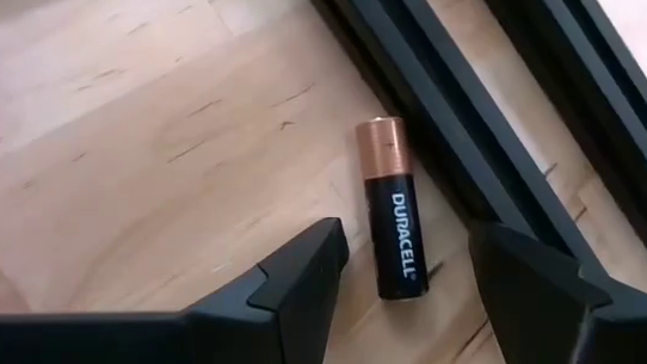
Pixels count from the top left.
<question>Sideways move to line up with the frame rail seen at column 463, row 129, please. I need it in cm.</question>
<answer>1.4cm right</answer>
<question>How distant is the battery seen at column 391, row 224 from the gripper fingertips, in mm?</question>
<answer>around 11mm</answer>
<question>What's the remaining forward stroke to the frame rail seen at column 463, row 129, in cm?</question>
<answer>around 0.8cm</answer>
